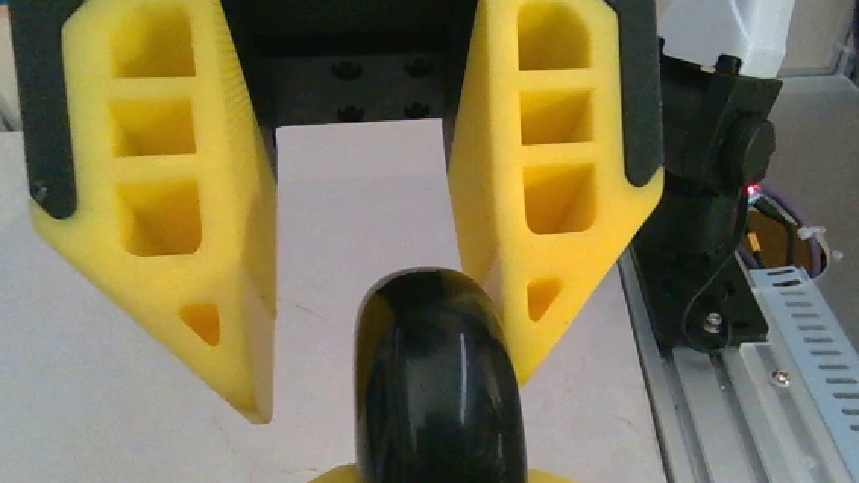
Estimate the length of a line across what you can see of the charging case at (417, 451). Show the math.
Actual size ≈ 1.9 cm
Opposite edges: (358, 457), (524, 442)
Apparent size = √((524 - 358)² + (457 - 442)²) = 167 px
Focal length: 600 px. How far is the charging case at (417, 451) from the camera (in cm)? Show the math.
Distance from the camera = focal length × actual size / apparent size = 600 × 1.9 / 167 = 6.8 cm
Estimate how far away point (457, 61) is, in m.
0.116
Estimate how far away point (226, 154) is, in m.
0.081
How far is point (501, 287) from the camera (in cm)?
8.6
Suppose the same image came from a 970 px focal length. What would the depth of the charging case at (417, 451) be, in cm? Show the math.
Distance from the camera = focal length × actual size / apparent size = 970 × 1.9 / 167 = 11.0 cm
